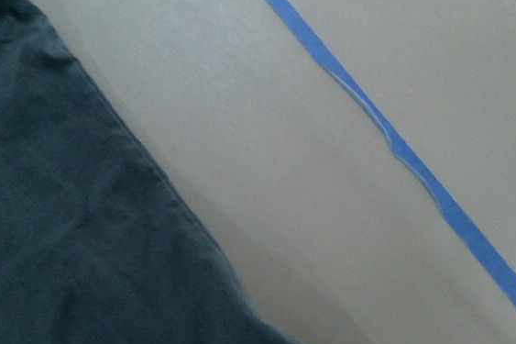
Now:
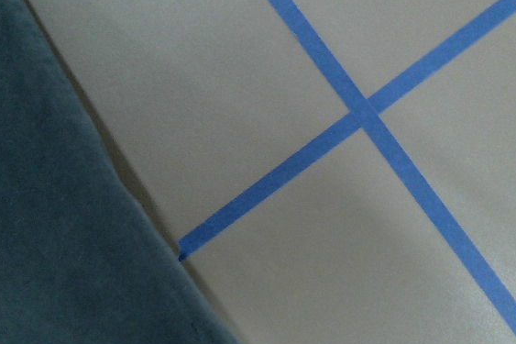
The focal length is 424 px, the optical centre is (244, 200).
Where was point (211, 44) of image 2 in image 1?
[410, 298]
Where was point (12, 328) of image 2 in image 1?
out of view
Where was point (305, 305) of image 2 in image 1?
out of view
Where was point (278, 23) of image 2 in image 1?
[486, 280]
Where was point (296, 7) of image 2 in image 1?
[505, 264]
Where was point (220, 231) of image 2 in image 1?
out of view
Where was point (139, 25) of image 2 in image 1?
[330, 273]
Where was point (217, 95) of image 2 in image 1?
out of view
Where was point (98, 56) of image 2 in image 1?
[284, 303]
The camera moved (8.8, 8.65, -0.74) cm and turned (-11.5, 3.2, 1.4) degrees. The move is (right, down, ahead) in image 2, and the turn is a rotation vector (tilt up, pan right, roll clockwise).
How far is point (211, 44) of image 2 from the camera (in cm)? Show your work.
Same point in image 1: (410, 298)
Lens distortion: small
Without the rotation = (410, 298) rotated by (11.5, -3.2, -1.4) degrees = (381, 207)
Shift in x = 381 - 211 = 170 px
Pixels from centre = 381 - 244 = 137 px
Depth = (focal length * move right - pixels from centre * move ahead) / shift = (424 * 8.8 - 137 * (-0.74)) / 170 = (3731.2 - (-101.38)) / 170 = 3832.58 / 170 = 22.5 cm
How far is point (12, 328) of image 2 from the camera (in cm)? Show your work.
Same point in image 1: out of view, so can't triangulate
Depth by eye: about 21.9 cm
